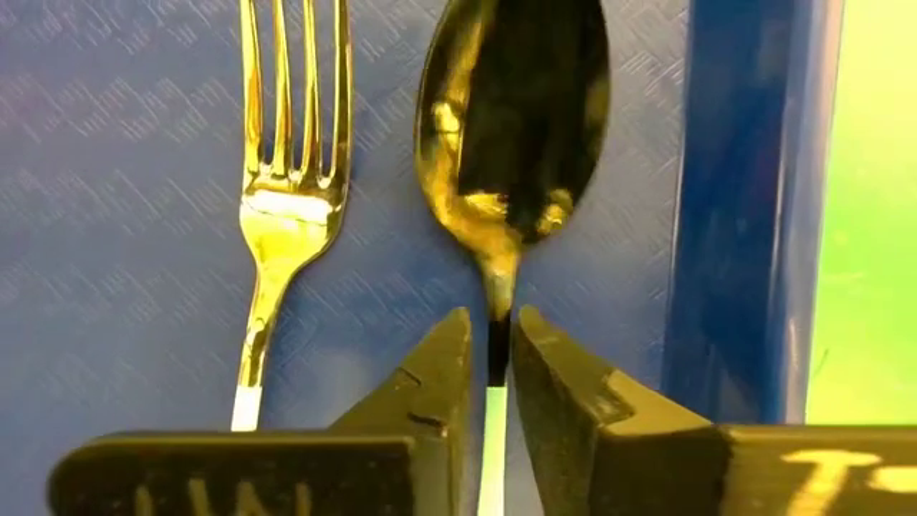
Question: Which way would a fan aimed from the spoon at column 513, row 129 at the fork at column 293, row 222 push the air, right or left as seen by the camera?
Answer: left

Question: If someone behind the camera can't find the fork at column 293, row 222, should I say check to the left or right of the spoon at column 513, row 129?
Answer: left

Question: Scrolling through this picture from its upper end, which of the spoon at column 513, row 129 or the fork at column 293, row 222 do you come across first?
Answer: the spoon

